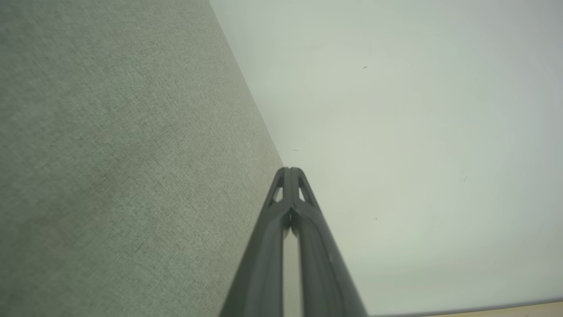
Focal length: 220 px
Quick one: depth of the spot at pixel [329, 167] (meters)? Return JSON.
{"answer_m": 0.684}
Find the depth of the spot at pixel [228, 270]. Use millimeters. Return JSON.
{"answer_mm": 220}
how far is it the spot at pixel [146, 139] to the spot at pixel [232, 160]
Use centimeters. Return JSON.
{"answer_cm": 12.5}
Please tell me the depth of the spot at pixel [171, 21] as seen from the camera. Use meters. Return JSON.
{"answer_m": 0.240}
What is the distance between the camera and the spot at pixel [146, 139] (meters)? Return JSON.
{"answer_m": 0.166}
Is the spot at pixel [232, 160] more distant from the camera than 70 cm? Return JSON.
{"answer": false}
